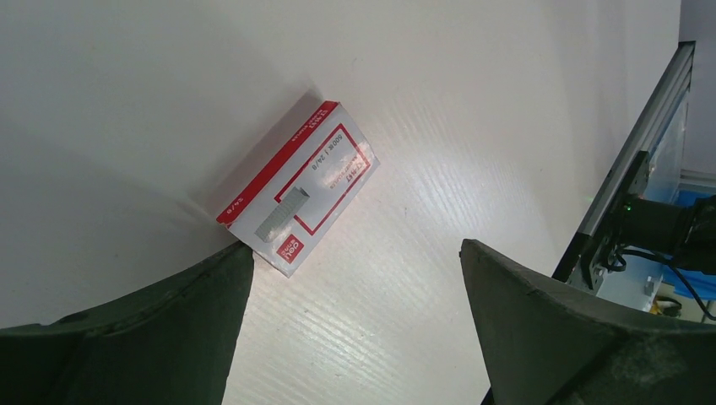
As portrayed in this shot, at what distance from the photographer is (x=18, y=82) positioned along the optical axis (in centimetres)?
9.8

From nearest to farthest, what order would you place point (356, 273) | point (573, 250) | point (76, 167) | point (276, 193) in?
point (76, 167) < point (276, 193) < point (356, 273) < point (573, 250)

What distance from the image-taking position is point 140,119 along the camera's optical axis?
0.118 m

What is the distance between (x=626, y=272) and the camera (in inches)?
23.98

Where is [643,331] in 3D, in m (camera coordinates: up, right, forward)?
(-0.019, 0.044, 0.056)

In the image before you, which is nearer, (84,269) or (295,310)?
(84,269)

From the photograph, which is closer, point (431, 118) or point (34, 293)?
point (34, 293)

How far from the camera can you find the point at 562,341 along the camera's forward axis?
0.076m

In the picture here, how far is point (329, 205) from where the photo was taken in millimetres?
161

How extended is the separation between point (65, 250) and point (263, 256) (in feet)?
0.207

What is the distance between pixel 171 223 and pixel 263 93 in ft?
0.197

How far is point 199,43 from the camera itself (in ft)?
0.407

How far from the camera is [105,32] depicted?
0.107 meters

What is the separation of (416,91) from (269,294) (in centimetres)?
12.9

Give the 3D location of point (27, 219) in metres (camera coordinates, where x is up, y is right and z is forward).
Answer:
(-0.004, -0.098, 0.106)

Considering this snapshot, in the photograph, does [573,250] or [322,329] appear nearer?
[322,329]

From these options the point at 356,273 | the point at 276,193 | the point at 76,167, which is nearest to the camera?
the point at 76,167

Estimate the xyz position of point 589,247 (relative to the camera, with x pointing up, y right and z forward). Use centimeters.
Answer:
(-5.0, 27.2, 43.0)

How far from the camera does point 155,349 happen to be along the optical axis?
0.078 metres

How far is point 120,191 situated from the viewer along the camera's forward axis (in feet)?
0.391

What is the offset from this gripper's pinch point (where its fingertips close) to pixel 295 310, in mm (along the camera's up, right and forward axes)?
(-34, -30, 29)

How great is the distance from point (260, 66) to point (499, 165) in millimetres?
196

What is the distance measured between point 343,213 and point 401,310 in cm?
8.8

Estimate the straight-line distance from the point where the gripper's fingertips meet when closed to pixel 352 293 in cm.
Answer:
6.1

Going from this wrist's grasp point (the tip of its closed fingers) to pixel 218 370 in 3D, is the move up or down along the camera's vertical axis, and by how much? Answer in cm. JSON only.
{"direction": "down", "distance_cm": 3.4}

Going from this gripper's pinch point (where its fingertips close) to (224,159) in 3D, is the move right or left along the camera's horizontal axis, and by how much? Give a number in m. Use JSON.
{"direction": "left", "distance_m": 0.050}
